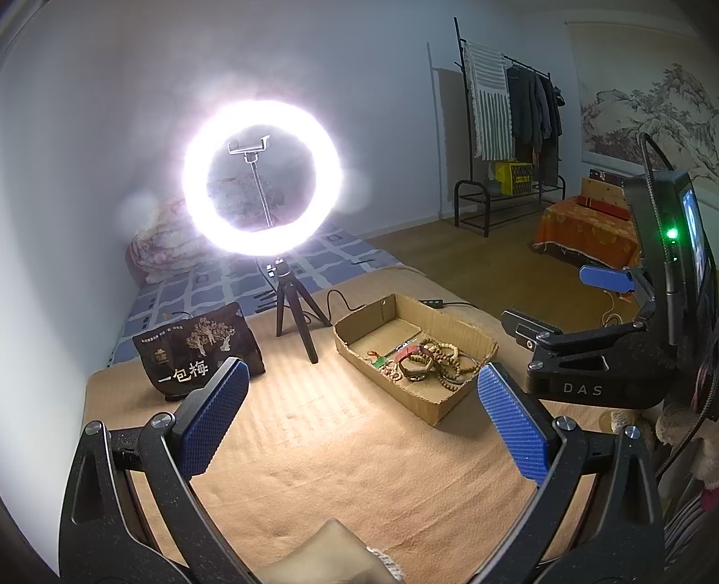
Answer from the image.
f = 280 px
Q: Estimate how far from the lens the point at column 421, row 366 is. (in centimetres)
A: 46.9cm.
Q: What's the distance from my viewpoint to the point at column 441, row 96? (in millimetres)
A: 1737mm.
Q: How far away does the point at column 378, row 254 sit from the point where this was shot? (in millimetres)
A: 986mm.
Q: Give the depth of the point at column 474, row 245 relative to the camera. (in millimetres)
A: 1879mm.
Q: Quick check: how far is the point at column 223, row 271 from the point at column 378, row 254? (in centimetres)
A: 60.6cm.
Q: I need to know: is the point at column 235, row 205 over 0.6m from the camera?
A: Yes.
